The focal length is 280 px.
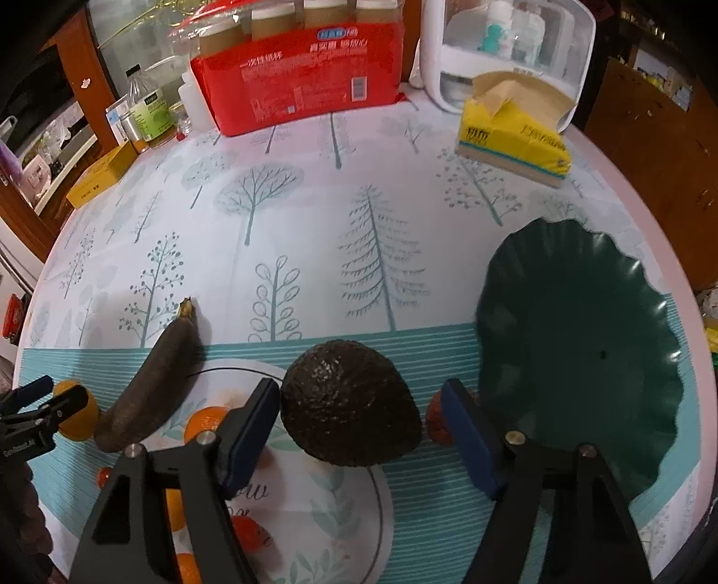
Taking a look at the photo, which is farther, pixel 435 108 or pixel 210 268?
pixel 435 108

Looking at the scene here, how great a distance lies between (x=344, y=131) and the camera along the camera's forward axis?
0.971ft

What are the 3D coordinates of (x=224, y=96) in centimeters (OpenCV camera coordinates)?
(-17.9, -28.0, 24.6)

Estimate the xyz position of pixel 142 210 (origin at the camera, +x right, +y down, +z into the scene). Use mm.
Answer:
(-293, -133, 263)

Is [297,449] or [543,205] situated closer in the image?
[297,449]

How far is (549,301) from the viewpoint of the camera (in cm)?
17.2

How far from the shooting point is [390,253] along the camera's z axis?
0.204 m

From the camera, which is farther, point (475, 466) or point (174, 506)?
point (174, 506)

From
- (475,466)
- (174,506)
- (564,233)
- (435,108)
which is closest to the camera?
(475,466)

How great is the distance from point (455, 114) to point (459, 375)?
1.246 ft

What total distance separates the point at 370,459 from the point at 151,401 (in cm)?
14.6

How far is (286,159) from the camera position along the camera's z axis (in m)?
0.272

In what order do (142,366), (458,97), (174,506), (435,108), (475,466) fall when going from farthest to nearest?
(435,108), (458,97), (142,366), (174,506), (475,466)

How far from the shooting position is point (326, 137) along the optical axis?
29.1 cm

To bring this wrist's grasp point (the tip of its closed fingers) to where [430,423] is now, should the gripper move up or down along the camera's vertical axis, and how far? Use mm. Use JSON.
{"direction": "down", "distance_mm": 23}

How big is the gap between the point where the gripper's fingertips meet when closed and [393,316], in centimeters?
6.4

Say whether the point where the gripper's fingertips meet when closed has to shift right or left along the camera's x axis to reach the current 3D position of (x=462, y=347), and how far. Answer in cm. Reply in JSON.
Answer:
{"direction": "right", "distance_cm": 6.5}

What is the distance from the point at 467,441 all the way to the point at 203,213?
0.296m

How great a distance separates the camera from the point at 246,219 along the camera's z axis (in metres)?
0.230

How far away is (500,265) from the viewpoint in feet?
0.544

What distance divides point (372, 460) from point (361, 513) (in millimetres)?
52

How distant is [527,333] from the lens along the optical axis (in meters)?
0.161

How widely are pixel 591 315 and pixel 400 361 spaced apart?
0.543 ft

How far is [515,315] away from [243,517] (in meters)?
0.212

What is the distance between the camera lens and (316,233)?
0.710 feet

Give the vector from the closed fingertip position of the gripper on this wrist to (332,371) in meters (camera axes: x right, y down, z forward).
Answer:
(-0.013, -0.011, -0.019)

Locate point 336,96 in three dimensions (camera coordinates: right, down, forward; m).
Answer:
(-0.033, -0.299, 0.301)
